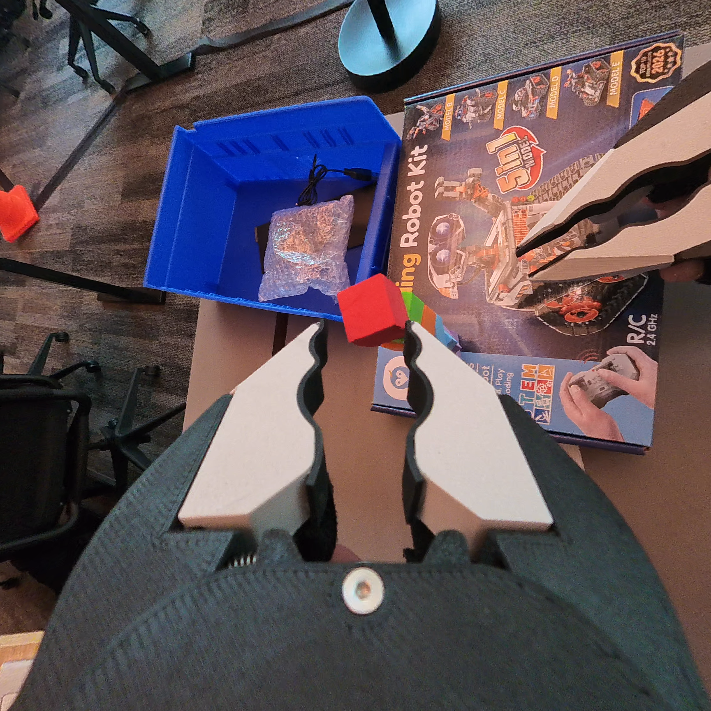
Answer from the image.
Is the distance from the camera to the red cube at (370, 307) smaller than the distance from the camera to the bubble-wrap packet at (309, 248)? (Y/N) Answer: Y
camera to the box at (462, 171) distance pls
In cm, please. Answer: 31.1 cm
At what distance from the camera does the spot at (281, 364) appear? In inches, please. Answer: 4.2 in
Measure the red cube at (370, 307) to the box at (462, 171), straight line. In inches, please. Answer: 9.5 in
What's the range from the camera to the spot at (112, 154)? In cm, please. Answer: 204.2 cm
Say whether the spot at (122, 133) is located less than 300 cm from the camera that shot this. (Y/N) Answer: Y
